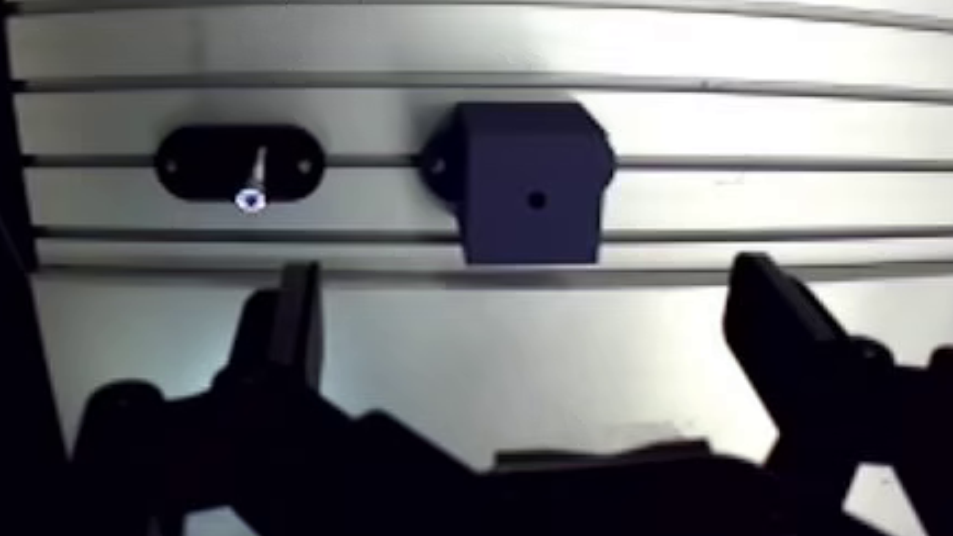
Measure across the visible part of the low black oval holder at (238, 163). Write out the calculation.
Real size ~ 10.6 cm
Opposite edges: (152, 162), (326, 162)
Apparent size = 326 - 152 = 174 px
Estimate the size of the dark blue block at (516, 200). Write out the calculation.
Real size ~ 9.2 cm
Opposite edges: (516, 102), (516, 264)
Apparent size = 264 - 102 = 162 px
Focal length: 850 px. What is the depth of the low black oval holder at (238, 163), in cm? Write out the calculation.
Distance = focal length * real size / apparent size = 850 * 10.6 / 174 = 51.8 cm
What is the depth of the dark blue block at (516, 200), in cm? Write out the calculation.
Distance = focal length * real size / apparent size = 850 * 9.2 / 162 = 48.3 cm
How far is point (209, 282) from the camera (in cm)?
53.2
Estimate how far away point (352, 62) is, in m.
0.49
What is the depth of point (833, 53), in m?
0.48
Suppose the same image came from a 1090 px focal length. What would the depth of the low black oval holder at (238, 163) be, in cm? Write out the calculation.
Distance = focal length * real size / apparent size = 1090 * 10.6 / 174 = 66.4 cm
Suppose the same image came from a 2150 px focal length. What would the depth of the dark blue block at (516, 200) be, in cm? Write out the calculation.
Distance = focal length * real size / apparent size = 2150 * 9.2 / 162 = 122.1 cm
